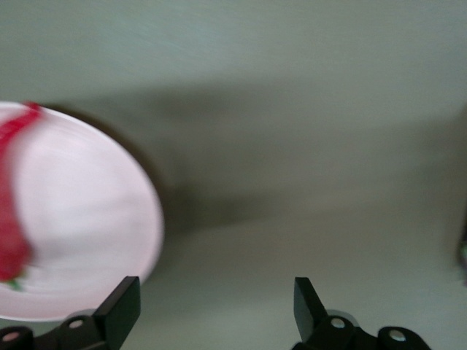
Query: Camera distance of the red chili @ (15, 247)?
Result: 23.8 cm
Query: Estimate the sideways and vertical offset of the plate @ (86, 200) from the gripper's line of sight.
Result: Left: 12.3 cm; up: 3.5 cm
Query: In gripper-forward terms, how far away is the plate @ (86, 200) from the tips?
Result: 8.9 cm
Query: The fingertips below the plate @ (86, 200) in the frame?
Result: Yes
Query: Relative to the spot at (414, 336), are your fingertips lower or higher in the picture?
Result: Higher
